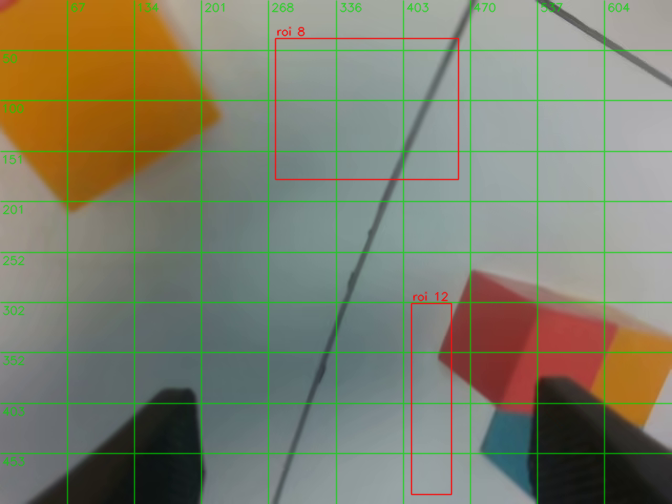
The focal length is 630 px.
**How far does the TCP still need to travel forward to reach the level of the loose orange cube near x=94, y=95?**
The forward offset of the loose orange cube near x=94, y=95 from the gripper's fingertips along the tool axis is 39 millimeters.

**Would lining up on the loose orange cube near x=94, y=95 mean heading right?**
no

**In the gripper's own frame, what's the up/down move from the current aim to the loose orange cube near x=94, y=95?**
The up/down offset of the loose orange cube near x=94, y=95 from the tool axis, in the gripper's frame, is 54 millimeters up.

